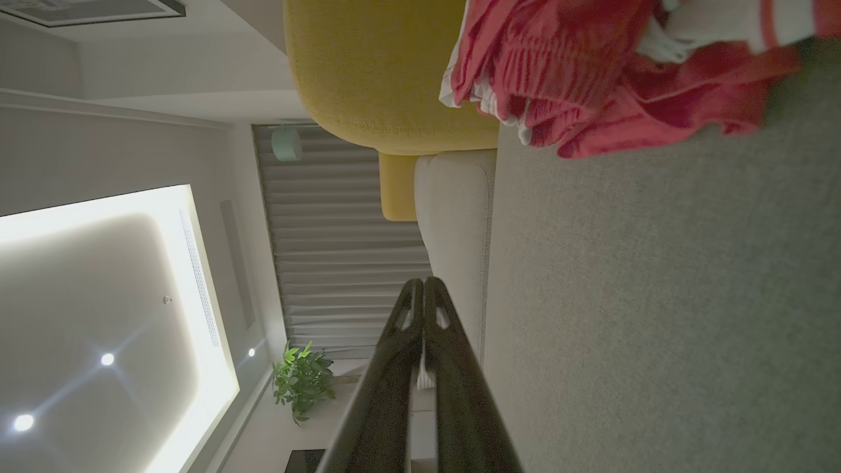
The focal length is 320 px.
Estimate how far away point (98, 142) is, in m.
1.973
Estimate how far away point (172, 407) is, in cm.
271.2
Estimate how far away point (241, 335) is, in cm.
389.9
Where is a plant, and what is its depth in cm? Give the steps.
Pixel: (302, 373)
Endpoints: (274, 385), (329, 382)
Apparent size = √((329 - 274)² + (385 - 382)²) = 55 px
True size ≈ 60.4 cm
Depth = focal length · true size / apparent size = 320 · 60.4 / 55 = 351.4 cm
